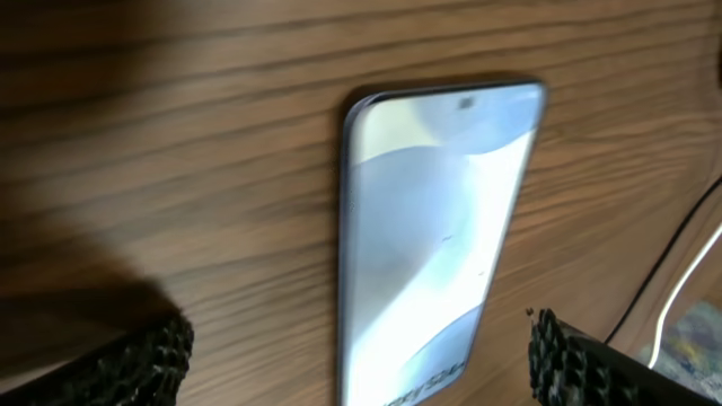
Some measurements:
The z-distance from the camera to the spot at pixel x=120, y=249 is 8.2 centimeters.
Of the spot at pixel x=686, y=28 and the spot at pixel x=607, y=387, the one farther from the camera is the spot at pixel x=686, y=28.
The spot at pixel x=144, y=385 has a depth from the camera of 8.2 centimeters.
The distance from the camera to the spot at pixel x=232, y=72 comes out to 7.7 centimeters.
